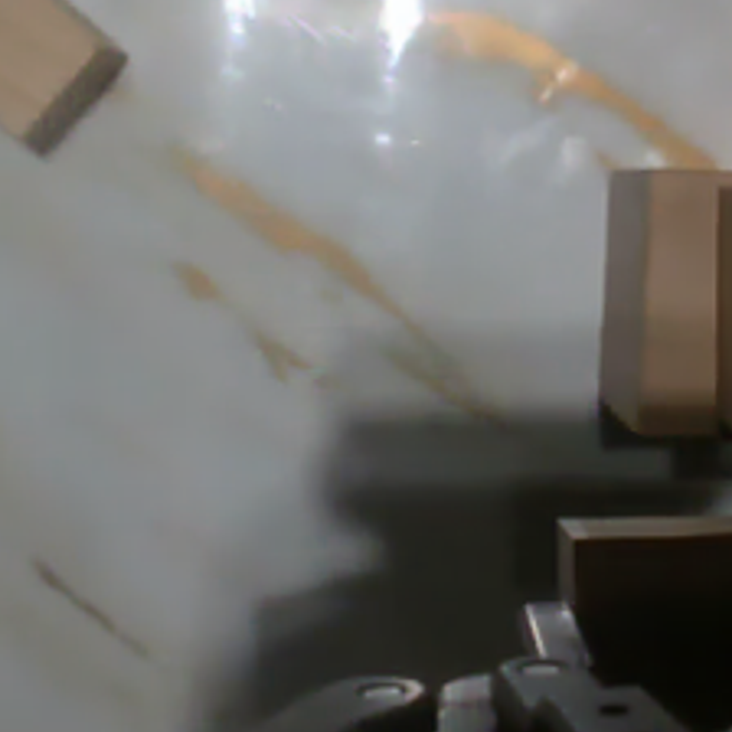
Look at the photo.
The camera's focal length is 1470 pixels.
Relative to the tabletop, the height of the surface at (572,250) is 0.0 cm.
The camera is 37.3 cm above the tabletop.
